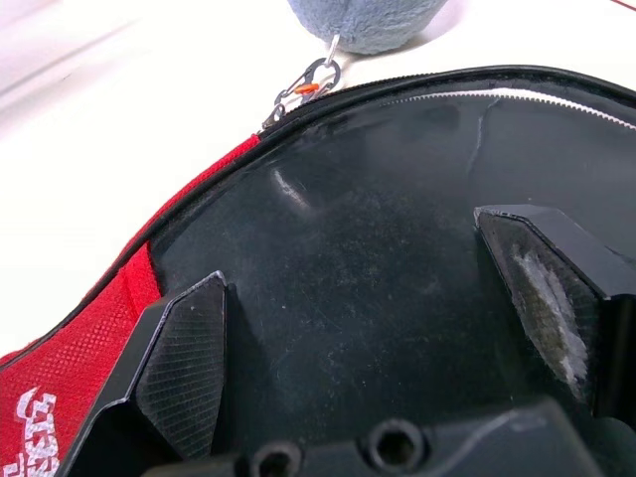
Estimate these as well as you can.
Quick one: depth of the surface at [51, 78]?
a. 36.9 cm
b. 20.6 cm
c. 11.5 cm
b
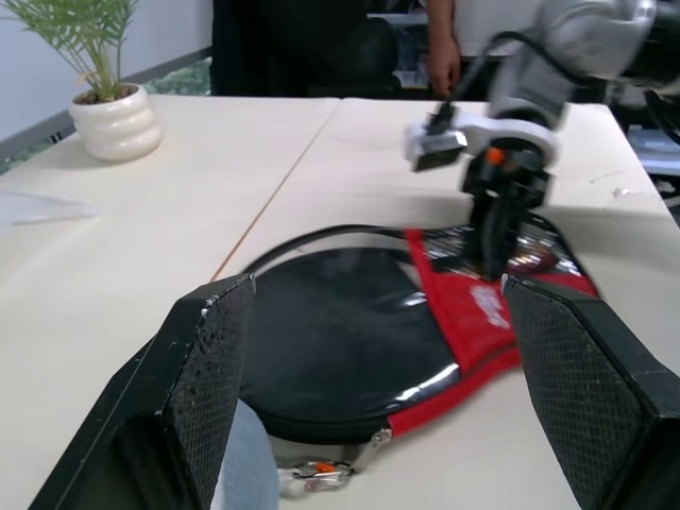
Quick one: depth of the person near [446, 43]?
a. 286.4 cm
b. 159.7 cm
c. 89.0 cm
c
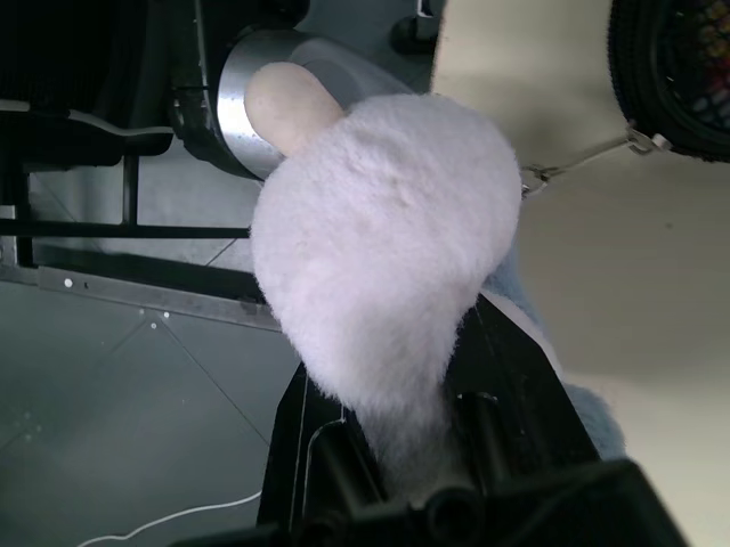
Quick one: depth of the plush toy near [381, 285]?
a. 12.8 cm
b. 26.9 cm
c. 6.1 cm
c
